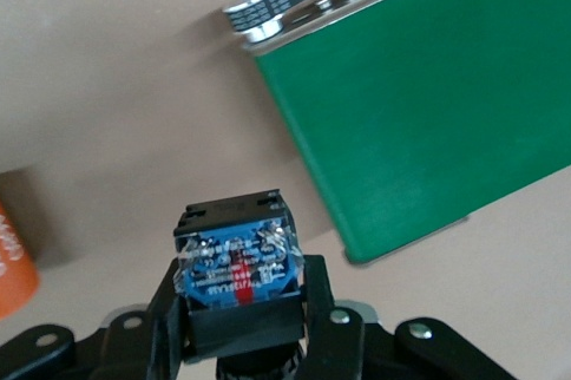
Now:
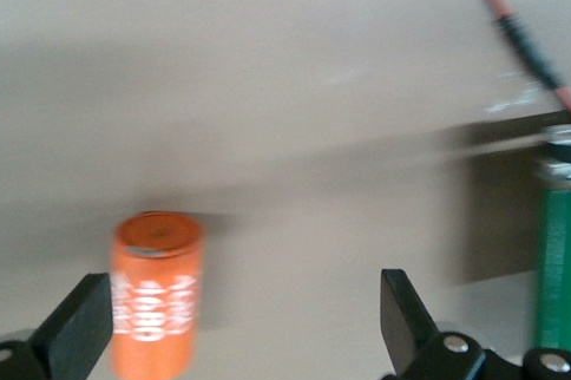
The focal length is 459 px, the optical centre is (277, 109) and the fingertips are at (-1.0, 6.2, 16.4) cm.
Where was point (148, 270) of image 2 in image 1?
out of view
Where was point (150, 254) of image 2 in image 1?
out of view
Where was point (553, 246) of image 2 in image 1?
[283, 107]
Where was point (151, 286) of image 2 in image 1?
out of view
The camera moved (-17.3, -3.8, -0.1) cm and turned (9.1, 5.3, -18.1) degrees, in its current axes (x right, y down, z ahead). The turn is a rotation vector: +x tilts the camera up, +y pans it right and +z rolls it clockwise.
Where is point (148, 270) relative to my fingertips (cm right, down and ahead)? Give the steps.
In image 1: out of view, so can't triangulate
Estimated depth ≈ 22.8 cm
Right of the camera = (x - centre x) · depth / focal length = (148 - 277) · 22.8 / 459 = -6.4 cm
Down from the camera = (y - centre y) · depth / focal length = (270 - 109) · 22.8 / 459 = 8.0 cm
Offset = (right, down, depth) - fingertips = (-6.4, 8.0, 22.8) - (-1.0, 6.2, 16.4) = (-5.4, 1.8, 6.4) cm
Between the fingers? no
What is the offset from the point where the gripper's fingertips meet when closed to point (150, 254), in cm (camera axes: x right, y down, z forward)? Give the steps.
In image 1: out of view, so can't triangulate
Estimated depth ≈ 22.7 cm
Right of the camera = (x - centre x) · depth / focal length = (150 - 277) · 22.7 / 459 = -6.3 cm
Down from the camera = (y - centre y) · depth / focal length = (254 - 109) · 22.7 / 459 = 7.2 cm
Offset = (right, down, depth) - fingertips = (-6.3, 7.2, 22.7) - (-1.0, 6.2, 16.4) = (-5.3, 1.0, 6.3) cm
Between the fingers? no
